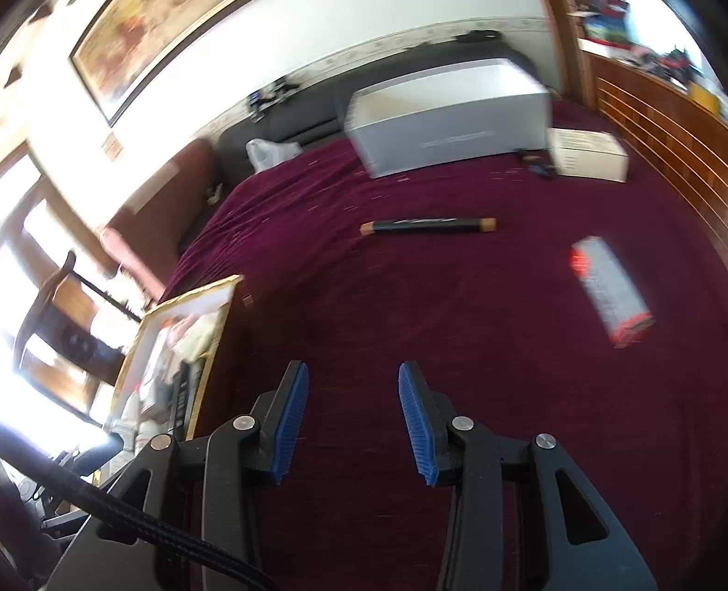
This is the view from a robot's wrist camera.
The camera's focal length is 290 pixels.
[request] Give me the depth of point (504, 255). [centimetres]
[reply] about 24.7 cm
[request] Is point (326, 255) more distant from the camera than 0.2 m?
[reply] yes
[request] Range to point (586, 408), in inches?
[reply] about 5.5 in
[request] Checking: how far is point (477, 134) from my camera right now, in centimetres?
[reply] about 32.7 cm
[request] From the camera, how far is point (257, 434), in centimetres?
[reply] about 7.1 cm
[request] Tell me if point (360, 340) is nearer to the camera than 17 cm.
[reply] no
